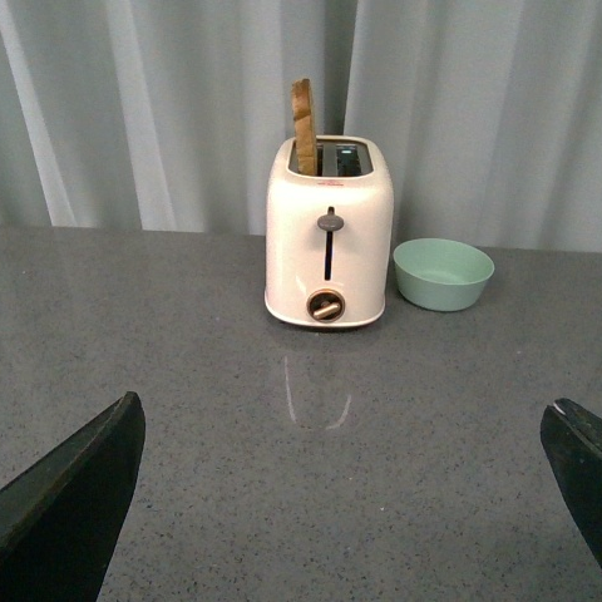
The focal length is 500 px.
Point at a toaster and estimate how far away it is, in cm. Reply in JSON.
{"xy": [329, 218], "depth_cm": 45.9}
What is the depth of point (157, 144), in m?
0.689
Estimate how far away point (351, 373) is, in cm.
49.7
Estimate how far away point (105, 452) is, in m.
0.083
